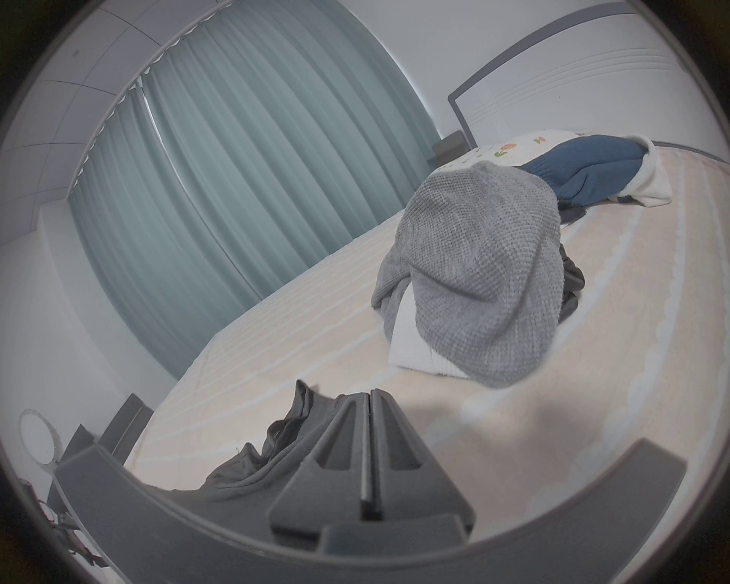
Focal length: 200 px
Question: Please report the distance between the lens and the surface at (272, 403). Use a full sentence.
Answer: The distance from the camera to the surface at (272, 403) comes out to 0.23 meters.

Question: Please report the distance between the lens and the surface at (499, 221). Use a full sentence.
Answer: The distance from the camera to the surface at (499, 221) comes out to 0.11 meters.

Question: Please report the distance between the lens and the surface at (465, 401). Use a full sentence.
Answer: The distance from the camera to the surface at (465, 401) comes out to 0.12 meters.

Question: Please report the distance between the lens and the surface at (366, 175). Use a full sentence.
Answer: The distance from the camera to the surface at (366, 175) comes out to 1.15 meters.

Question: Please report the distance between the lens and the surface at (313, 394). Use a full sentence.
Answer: The distance from the camera to the surface at (313, 394) comes out to 0.20 meters.

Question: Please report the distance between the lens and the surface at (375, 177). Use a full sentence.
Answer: The distance from the camera to the surface at (375, 177) comes out to 1.17 meters.

